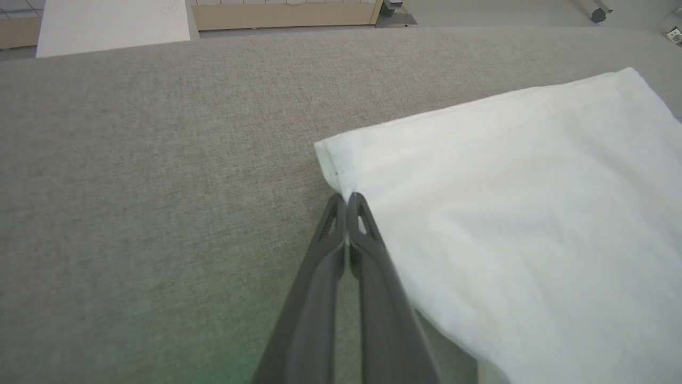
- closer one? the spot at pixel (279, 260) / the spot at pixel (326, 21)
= spot at pixel (279, 260)
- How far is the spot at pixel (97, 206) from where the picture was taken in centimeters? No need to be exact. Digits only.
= 11
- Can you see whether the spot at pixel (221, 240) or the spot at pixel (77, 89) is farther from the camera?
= spot at pixel (77, 89)
